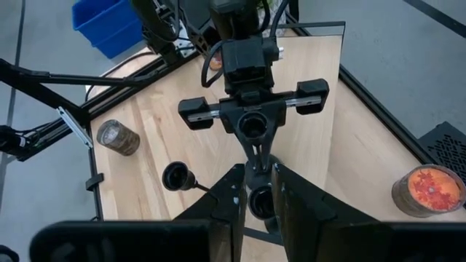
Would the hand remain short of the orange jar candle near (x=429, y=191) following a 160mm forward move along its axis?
Yes.

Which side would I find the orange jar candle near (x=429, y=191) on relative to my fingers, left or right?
To bring the tool in line with the orange jar candle near (x=429, y=191), nudge it right.

